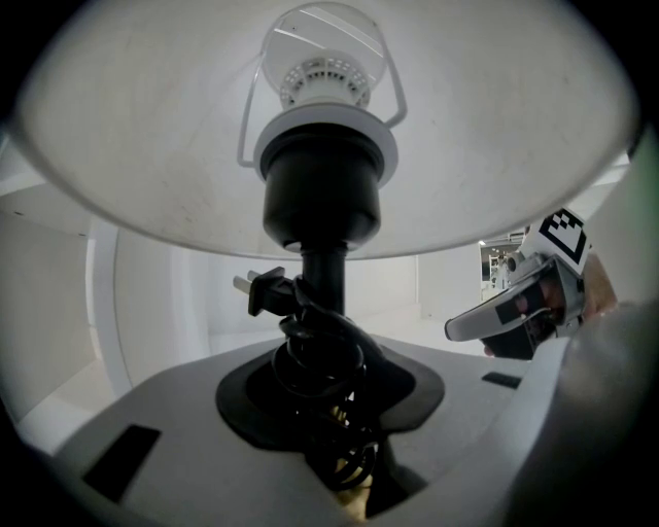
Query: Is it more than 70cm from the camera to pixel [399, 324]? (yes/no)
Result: No
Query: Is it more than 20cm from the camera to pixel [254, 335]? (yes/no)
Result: Yes
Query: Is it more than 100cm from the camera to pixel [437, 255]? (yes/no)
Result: No
